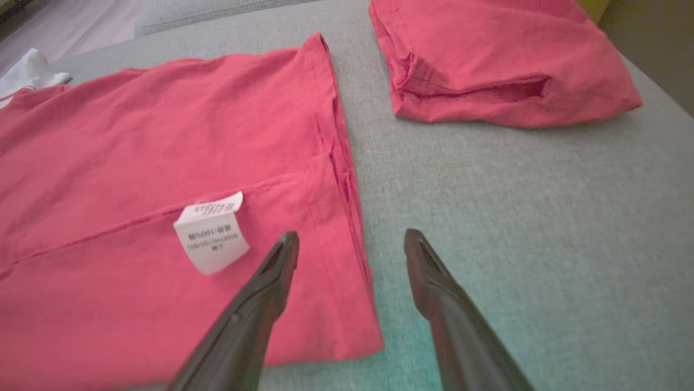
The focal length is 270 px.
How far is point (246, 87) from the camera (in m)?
0.20
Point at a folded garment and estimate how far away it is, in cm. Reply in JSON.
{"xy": [499, 60], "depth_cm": 16.6}
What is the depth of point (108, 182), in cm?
16.5
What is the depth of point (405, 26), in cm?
19.6
